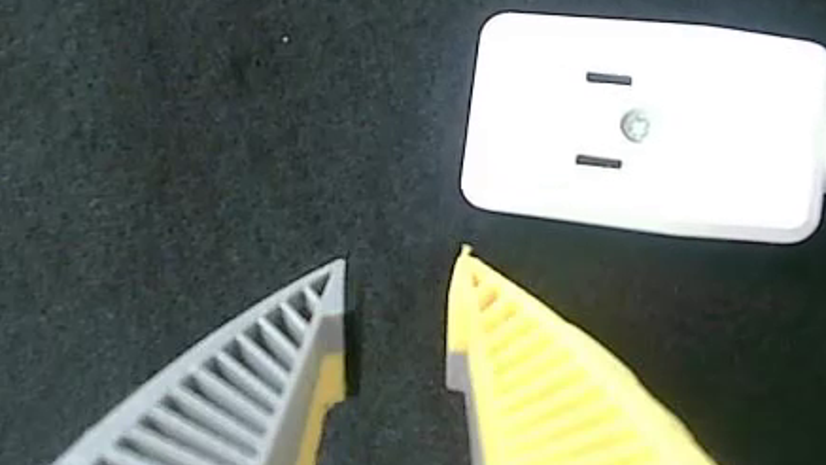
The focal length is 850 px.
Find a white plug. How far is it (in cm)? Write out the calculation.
Pixel: (664, 129)
Opposite edges: (665, 234), (691, 25)
Size in pixels = √((691 - 665)² + (234 - 25)²) = 211 px
Physical size ≈ 2.9 cm
Distance = focal length × physical size / size in pixels = 850 × 2.9 / 211 = 11.7 cm
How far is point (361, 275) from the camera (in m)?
0.149
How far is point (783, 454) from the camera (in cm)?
12.7
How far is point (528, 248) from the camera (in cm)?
14.1
